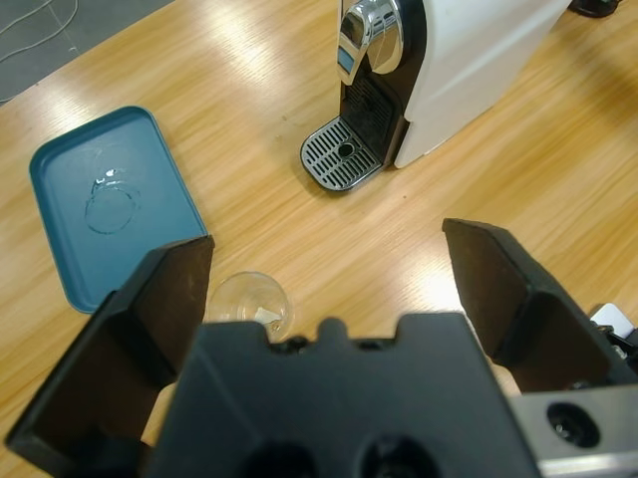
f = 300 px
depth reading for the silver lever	7.8 inches
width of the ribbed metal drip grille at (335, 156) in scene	3.2 inches
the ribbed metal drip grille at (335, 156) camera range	13.9 inches
